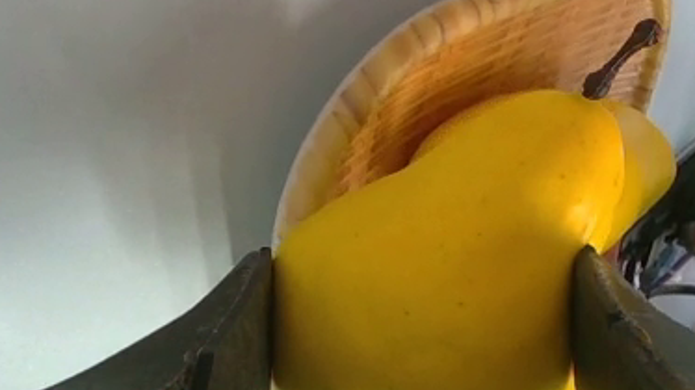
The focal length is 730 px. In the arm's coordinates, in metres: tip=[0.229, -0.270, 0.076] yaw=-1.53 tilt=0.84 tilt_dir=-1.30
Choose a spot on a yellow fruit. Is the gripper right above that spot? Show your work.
Yellow fruit: pixel (443, 307)
Going straight down, the gripper lands at: (423, 260)
Gap right in the picture ≈ -0.013 m (measured parallel to the ground, though from here the point appears right of the landing spot)
Gap up in the picture ≈ 0.013 m (measured parallel to the ground, though from here the point appears below the landing spot)
Picture right, in the arm's axes = (cos(yaw), sin(yaw)) = (cos(-1.53), sin(-1.53)) = (0.041, -0.999)
Picture up, in the arm's axes = (-sin(yaw), cos(yaw)) = (0.999, 0.041)
Move = gap right × picture right + gap up × picture up = -0.013 × (0.041, -0.999) + 0.013 × (0.999, 0.041) = (0.012, 0.014) m
New position = tip + move = (0.229, -0.270) + (0.012, 0.014) = (0.241, -0.256) m
Distance to move = √(0.012² + 0.014²) = 0.018 m
Lined up (within 0.02 m)? 0.018 < 0.02, so yes
